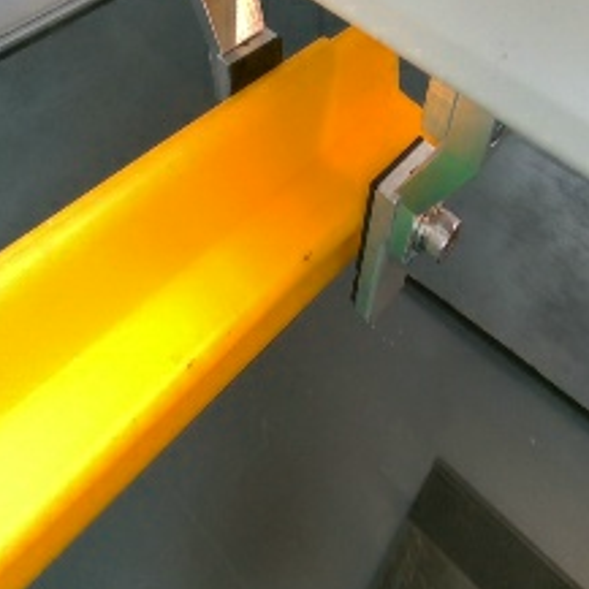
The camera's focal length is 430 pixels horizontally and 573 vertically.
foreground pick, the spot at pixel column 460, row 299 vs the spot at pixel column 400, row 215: spot at pixel column 400, row 215
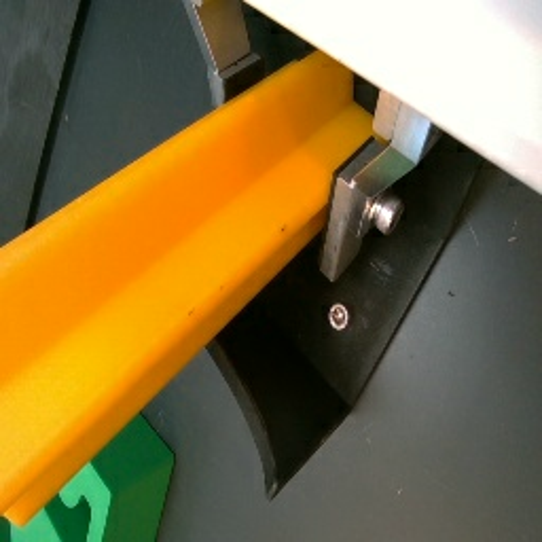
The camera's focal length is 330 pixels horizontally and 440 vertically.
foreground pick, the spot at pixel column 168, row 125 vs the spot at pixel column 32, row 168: spot at pixel column 168, row 125
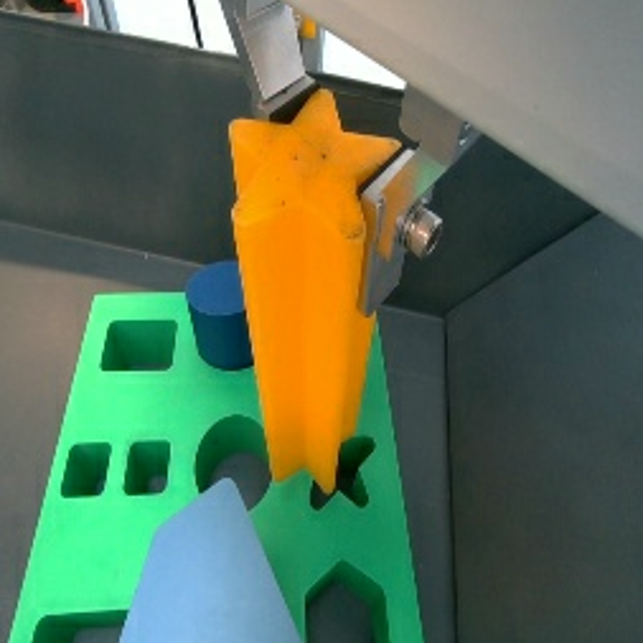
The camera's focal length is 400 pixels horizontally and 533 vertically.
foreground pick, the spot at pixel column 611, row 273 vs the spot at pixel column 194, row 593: spot at pixel column 194, row 593
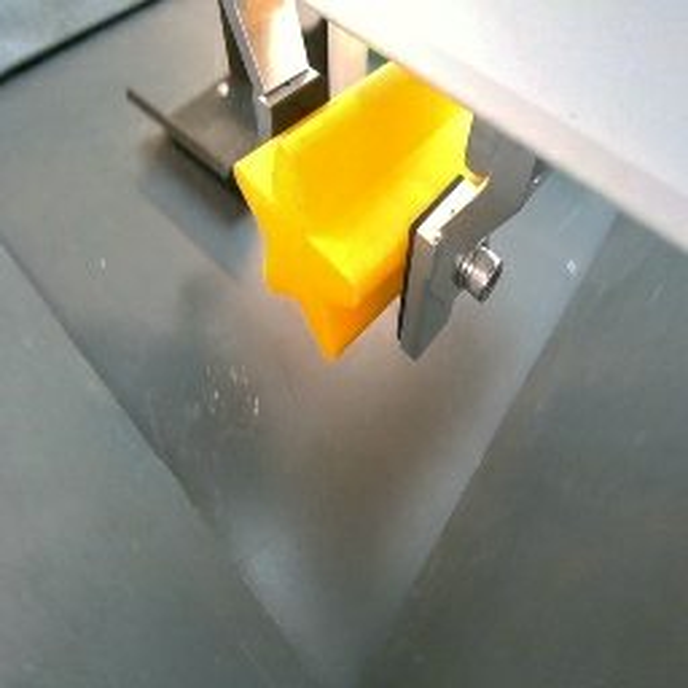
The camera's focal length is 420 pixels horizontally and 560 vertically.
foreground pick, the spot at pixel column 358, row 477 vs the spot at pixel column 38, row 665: spot at pixel column 38, row 665
